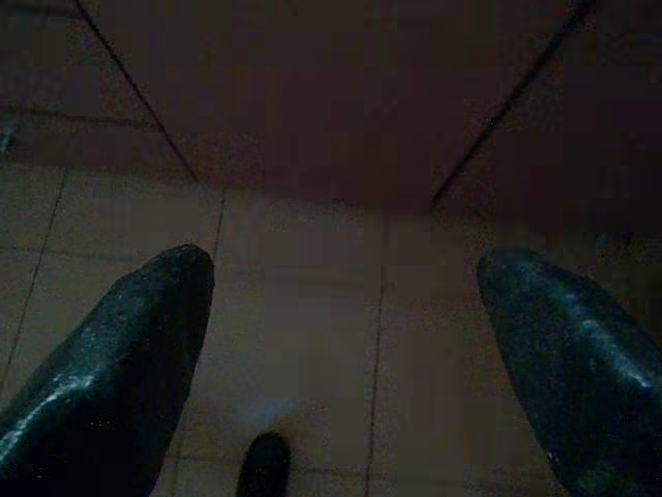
The spot at pixel (514, 55) has a depth from the camera of 31.7 centimetres.
Depth-wise, the spot at pixel (186, 439) exceeds the spot at pixel (103, 78) by 20.1 centimetres.
The camera sees the spot at pixel (63, 191) at a depth of 75.2 centimetres.
Seen from the camera, the spot at pixel (457, 144) lies at a depth of 45.9 centimetres.
Along the camera's viewing axis, the spot at pixel (321, 424) is 64.6 centimetres out.
From the viewpoint of this photo, the spot at pixel (215, 474) is 62.8 centimetres away.
